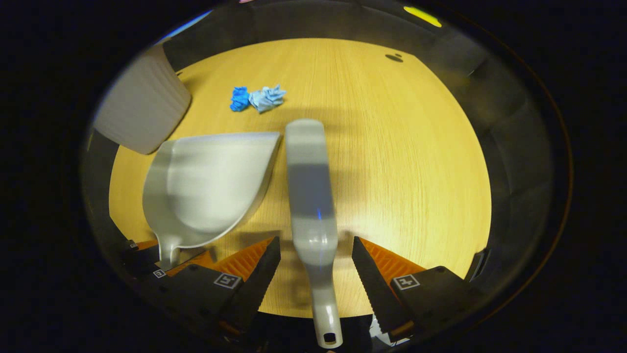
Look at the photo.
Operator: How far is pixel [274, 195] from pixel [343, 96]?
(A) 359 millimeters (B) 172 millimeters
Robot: (B)
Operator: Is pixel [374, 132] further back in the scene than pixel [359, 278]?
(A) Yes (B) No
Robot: (A)
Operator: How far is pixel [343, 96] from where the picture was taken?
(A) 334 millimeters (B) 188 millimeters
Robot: (B)
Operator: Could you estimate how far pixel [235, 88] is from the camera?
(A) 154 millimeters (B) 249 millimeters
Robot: (A)
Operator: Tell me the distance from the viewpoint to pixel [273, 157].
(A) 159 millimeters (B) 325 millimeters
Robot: (A)
